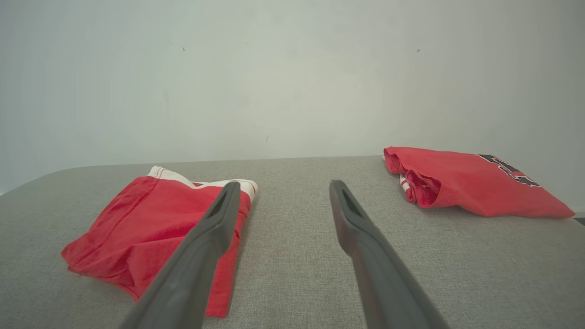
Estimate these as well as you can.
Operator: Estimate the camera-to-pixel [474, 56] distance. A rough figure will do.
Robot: 52 cm
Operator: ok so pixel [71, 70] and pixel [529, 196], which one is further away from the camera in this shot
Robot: pixel [71, 70]
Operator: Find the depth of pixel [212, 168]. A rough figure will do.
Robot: 45 cm
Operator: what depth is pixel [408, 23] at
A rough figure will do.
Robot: 51 cm
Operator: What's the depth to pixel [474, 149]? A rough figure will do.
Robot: 62 cm
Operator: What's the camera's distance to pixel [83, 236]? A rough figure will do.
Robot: 21 cm
